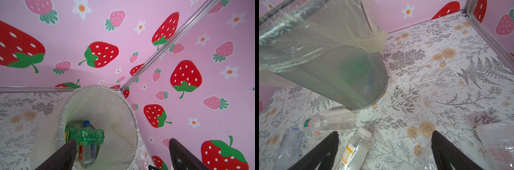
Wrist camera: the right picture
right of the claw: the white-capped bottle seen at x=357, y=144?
no
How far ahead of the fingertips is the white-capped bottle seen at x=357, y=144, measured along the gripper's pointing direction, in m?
Still 0.090 m.
